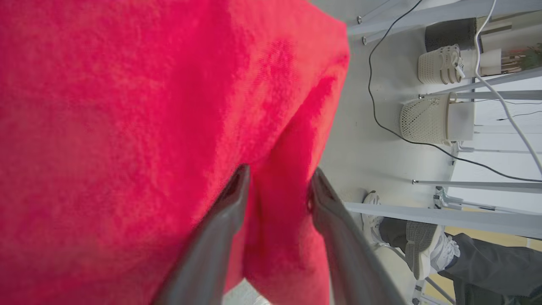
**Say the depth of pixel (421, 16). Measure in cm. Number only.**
51.9

